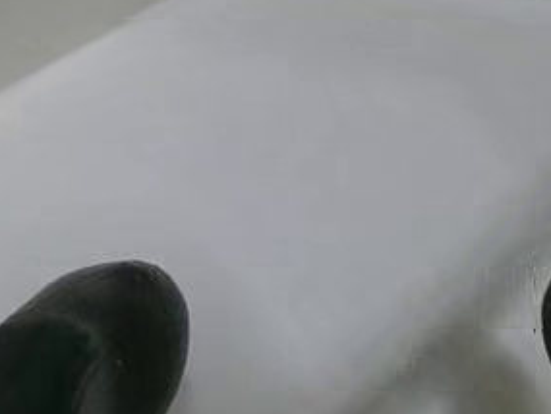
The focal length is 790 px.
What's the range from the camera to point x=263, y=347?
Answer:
I'd say 4.9 inches.
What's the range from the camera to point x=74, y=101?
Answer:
I'd say 6.3 inches.
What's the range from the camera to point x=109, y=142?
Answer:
I'd say 6.1 inches.
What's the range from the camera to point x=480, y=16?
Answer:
I'd say 7.1 inches.
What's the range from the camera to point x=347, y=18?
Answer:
I'd say 7.1 inches.
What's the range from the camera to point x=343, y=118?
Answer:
I'd say 6.3 inches.
